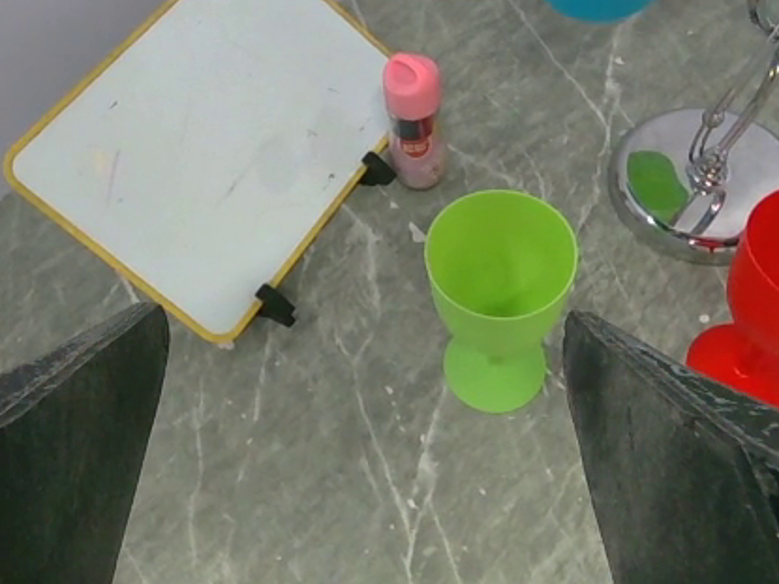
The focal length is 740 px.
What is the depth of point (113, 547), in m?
0.122
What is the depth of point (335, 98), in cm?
62.9
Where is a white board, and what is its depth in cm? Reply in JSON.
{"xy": [207, 151], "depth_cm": 57.9}
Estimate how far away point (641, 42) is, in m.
0.695
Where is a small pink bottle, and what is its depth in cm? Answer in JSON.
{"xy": [412, 76], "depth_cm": 53.1}
